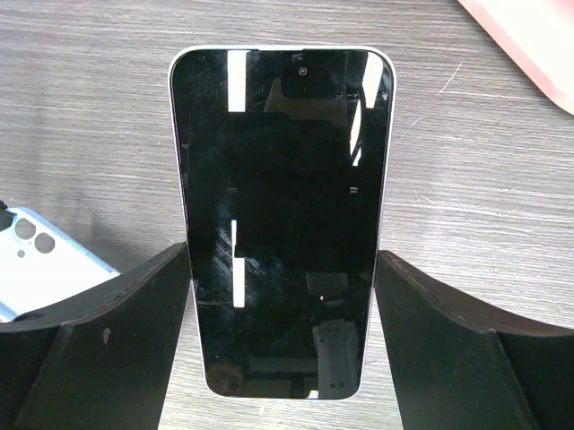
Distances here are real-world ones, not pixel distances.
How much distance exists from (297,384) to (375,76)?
135mm

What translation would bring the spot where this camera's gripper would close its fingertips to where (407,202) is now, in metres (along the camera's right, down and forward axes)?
(0.097, -0.028, 0.128)

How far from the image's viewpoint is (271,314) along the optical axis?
14.7cm

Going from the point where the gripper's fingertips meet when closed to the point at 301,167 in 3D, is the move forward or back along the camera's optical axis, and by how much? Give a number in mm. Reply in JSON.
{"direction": "back", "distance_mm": 26}

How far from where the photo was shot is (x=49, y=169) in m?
0.29

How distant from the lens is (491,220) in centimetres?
27.4

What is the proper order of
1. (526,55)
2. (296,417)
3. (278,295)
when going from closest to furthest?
(278,295) < (526,55) < (296,417)

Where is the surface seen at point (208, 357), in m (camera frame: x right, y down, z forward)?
(-0.036, 0.065, 0.157)

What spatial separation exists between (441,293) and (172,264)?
8.8cm

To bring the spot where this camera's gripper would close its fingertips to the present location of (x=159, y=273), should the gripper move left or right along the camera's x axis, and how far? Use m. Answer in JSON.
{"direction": "left", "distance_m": 0.039}

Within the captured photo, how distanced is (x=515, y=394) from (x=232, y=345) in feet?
0.38

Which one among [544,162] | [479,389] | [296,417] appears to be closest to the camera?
[479,389]

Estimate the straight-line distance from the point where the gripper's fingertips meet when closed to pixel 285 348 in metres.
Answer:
0.04

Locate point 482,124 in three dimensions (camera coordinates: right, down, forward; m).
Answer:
(0.150, -0.069, 0.269)

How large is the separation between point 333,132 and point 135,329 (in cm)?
8.5

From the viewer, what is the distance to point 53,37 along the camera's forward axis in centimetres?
28.5

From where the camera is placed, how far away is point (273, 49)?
4.30 inches

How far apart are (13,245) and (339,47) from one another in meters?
0.27

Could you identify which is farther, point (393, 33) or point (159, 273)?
point (393, 33)

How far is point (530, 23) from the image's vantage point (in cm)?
23.7

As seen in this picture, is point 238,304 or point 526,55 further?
point 526,55

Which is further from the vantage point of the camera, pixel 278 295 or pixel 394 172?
pixel 394 172

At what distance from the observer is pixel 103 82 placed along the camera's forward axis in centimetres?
28.6

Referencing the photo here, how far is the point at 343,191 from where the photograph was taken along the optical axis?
126 mm

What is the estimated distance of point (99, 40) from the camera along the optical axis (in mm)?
283

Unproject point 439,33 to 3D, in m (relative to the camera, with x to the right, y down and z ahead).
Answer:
(0.115, -0.139, 0.266)

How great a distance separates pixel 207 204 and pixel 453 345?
91 millimetres
